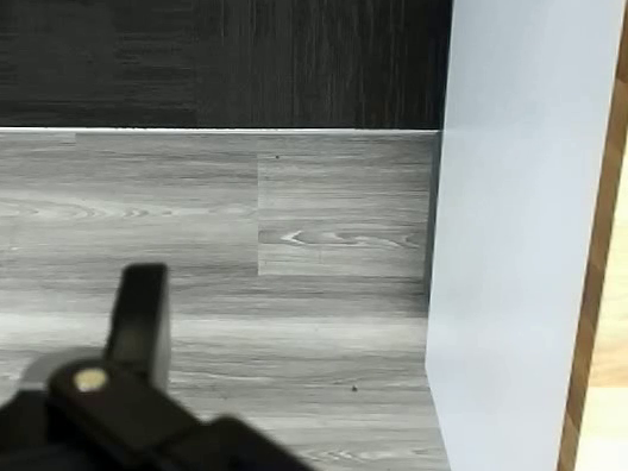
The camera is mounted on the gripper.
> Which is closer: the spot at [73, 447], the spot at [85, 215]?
the spot at [73, 447]
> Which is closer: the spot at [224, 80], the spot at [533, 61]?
the spot at [533, 61]
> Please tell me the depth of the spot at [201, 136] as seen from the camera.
1.47 metres
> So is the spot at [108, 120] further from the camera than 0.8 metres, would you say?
yep
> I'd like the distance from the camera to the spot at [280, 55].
1.42 metres
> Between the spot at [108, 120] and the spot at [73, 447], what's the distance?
1.40 metres
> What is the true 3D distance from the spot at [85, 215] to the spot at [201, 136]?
0.26 metres
